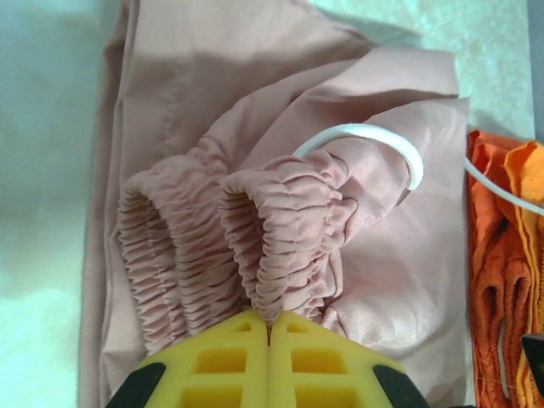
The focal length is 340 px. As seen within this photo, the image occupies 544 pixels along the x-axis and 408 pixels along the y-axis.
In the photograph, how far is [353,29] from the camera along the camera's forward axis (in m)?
0.22

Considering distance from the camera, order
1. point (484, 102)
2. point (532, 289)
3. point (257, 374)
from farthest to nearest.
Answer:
1. point (484, 102)
2. point (532, 289)
3. point (257, 374)

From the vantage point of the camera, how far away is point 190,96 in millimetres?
152

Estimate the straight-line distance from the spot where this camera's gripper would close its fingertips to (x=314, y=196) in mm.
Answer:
40

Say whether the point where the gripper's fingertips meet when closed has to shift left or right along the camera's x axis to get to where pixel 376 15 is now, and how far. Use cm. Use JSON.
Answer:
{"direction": "right", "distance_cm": 8.0}

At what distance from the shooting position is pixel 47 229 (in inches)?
4.71

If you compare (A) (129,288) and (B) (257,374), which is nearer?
(B) (257,374)

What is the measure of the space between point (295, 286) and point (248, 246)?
19mm

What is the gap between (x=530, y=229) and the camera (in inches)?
12.06

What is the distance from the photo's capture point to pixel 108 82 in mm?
133

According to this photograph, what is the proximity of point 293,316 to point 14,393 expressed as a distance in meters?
0.10

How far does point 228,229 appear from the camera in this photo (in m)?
0.10

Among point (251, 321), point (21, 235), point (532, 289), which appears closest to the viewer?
point (251, 321)

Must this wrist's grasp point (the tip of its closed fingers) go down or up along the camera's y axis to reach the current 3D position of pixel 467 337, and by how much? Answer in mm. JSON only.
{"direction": "down", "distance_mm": 92}

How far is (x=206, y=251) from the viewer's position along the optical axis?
0.11 metres

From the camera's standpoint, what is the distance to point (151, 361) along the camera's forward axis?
0.214 ft

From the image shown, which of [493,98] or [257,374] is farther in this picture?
[493,98]

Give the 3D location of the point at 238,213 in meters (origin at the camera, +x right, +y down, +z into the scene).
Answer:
(-0.008, 0.002, 0.100)

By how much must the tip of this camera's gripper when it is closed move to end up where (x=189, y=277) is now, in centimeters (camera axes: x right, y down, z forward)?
(-2.7, -1.0, 2.0)

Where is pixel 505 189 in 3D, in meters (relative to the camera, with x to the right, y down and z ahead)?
(0.229, -0.017, 0.317)

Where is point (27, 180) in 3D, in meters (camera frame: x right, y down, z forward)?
(-0.084, -0.009, 0.116)

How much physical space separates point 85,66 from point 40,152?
0.123 feet

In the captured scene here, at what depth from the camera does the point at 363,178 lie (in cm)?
13.1

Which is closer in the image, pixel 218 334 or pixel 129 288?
pixel 218 334

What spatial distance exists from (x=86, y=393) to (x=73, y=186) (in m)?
0.08

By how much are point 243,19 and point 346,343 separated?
0.536 ft

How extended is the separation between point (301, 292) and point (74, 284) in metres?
0.09
